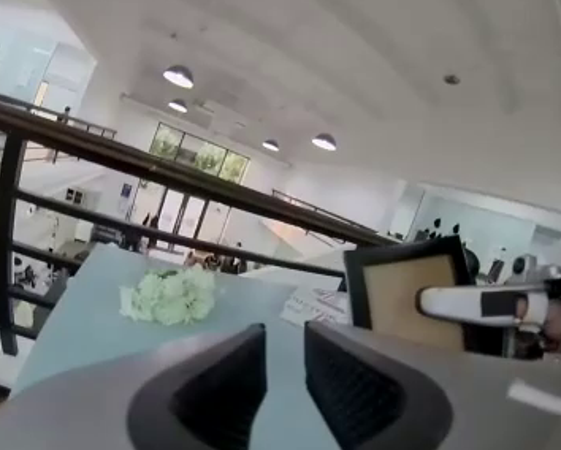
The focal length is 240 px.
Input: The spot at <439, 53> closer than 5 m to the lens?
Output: Yep
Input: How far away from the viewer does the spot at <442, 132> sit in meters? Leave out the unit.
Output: 3.71
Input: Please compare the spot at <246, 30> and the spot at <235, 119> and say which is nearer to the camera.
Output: spot at <246, 30>
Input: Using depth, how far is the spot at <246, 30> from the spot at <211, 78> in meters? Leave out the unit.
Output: 2.19
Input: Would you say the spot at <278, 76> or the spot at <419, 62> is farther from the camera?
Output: spot at <278, 76>
